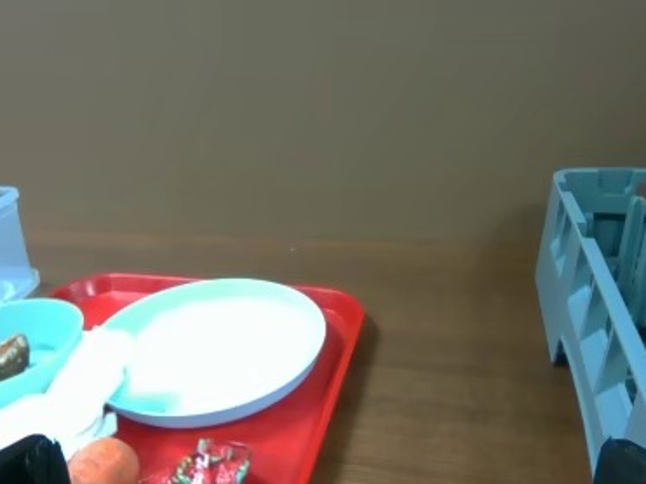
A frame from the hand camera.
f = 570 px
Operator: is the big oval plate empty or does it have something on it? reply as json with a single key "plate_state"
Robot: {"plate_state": "empty"}
Operator: What distance is the point at (267, 176) from the camera at? In metres, please. Answer in JSON.
Robot: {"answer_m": 0.643}
Operator: How far away does the point @ (195, 479) sit from the point where this was shot? In metres, please. Answer in JSON.
Robot: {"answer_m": 0.311}
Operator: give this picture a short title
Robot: tabletop with tray and crate
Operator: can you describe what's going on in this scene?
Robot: a red tray sits on a brown wooden surface, holding a pale oval plate along with a shiny wrapped item and a round orange object near the front. a light blue bowl with something brown in it is on the left, and a blue-grey plastic crate stands on the right. behind it all is a plain, dull-coloured wall.
Operator: The point at (430, 49) farther than the point at (634, 303) by? In metres, please. Answer in JSON.
Robot: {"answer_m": 0.114}
Operator: I'd like the distance from the camera to the point at (477, 79). In metres, please. Answer in JSON.
Robot: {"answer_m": 0.552}
